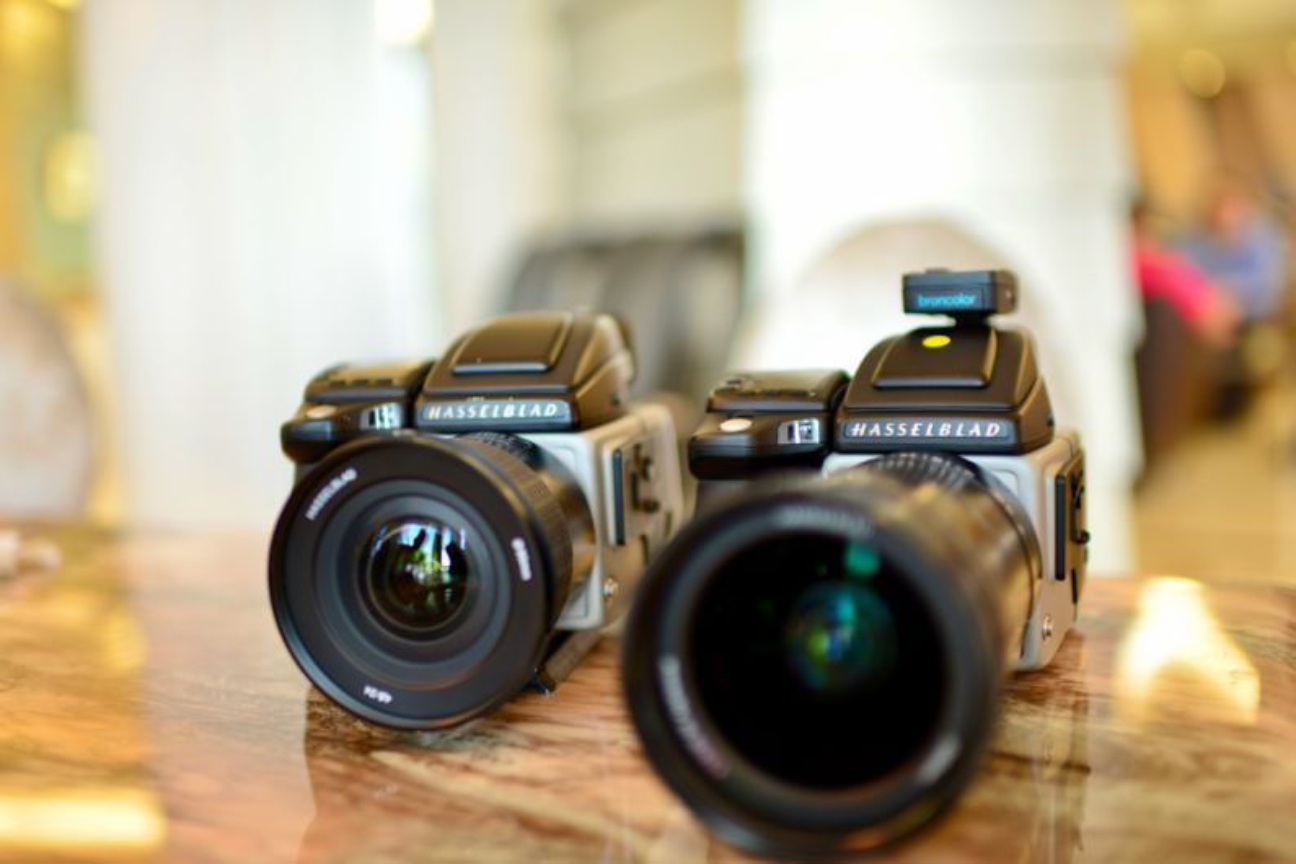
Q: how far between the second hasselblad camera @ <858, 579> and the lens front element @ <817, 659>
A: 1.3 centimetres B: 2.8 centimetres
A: B
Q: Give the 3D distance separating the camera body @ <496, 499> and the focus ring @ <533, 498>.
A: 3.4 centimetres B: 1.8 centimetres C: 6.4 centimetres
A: B
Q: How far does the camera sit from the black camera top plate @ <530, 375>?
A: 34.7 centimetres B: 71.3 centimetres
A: B
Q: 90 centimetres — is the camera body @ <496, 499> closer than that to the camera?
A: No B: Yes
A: B
